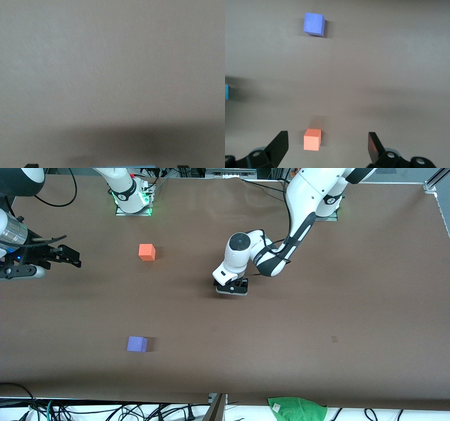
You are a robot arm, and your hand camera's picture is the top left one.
Query: What depth would a depth sensor at the camera report for point (209, 78)?
1: 19.8 cm
2: 5.6 cm
3: 37.4 cm
4: 10.5 cm
Result: 1
Query: Is point (135, 99) less than 48 cm out from the lens?
1: Yes
2: No
Result: 1
Query: Find the real distance, not the image one, between point (135, 99) and point (28, 60).
1: 5.7 cm
2: 9.3 cm
Result: 2
Query: What's the spatial distance between point (100, 2) and point (49, 31)?
1: 2.7 cm
2: 4.8 cm
3: 8.5 cm
Result: 2
Query: please estimate depth for point (28, 60)
1: 38.0 cm
2: 9.7 cm
3: 4.9 cm
4: 19.2 cm
Result: 4
